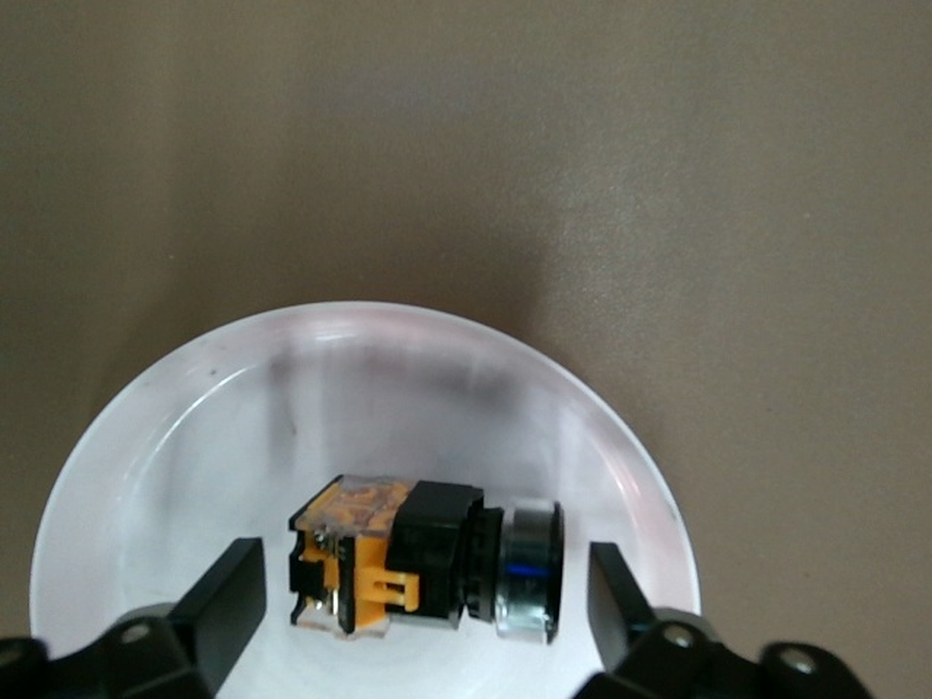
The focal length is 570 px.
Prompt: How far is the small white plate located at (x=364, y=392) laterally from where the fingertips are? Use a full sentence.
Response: To be in line with the small white plate located at (x=364, y=392), the fingertips should slide 1.9 cm left.

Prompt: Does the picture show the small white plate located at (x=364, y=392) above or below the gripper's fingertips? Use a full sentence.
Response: The small white plate located at (x=364, y=392) appears above the gripper's fingertips in the picture.

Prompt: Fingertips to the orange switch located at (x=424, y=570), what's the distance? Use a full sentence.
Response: The distance from the fingertips to the orange switch located at (x=424, y=570) is 3.0 cm.

